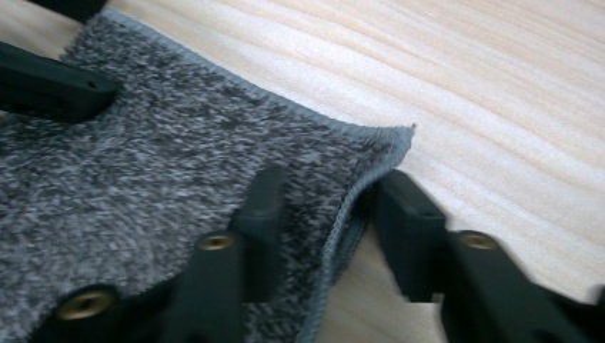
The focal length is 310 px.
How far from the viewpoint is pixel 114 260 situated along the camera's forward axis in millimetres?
90

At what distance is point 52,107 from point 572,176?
0.589 feet

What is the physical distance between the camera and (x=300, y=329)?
85mm

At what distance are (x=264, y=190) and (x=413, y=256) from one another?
0.128 feet

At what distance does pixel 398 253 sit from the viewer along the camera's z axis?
7.3 centimetres

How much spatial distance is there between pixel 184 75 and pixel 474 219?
0.382 ft

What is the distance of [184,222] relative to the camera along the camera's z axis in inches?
3.64

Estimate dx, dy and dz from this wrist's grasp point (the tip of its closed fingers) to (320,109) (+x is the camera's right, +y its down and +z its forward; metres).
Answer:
(-0.001, -0.032, 0.015)

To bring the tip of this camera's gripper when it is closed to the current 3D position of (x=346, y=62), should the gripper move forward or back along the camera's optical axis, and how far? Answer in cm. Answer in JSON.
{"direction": "forward", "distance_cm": 2.1}

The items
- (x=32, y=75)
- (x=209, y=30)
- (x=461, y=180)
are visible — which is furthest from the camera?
(x=209, y=30)

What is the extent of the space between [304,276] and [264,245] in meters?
0.02

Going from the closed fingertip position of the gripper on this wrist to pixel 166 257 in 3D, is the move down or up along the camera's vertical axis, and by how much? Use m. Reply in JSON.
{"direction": "down", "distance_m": 0.019}

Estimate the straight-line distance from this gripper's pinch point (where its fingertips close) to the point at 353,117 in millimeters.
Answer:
33

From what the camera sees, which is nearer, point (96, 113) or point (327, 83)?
point (96, 113)

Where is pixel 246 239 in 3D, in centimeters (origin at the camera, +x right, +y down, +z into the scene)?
(-1.2, 1.5, 6.9)

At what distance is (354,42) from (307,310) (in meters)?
0.11

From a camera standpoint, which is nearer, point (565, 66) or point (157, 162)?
point (157, 162)

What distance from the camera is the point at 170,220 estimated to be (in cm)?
9.3

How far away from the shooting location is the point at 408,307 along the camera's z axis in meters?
0.10

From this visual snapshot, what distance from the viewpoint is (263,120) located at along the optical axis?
0.10 metres

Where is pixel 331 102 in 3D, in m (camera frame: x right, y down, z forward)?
(0.012, -0.028, 0.128)

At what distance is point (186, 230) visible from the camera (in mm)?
92

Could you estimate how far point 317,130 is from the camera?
10.0 cm

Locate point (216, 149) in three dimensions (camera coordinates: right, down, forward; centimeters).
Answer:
(-2.7, -0.7, 9.9)

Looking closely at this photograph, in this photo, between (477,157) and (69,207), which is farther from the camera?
(477,157)

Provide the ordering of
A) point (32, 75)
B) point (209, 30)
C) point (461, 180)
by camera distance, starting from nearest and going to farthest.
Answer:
point (32, 75)
point (461, 180)
point (209, 30)

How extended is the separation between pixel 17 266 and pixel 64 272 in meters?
0.01
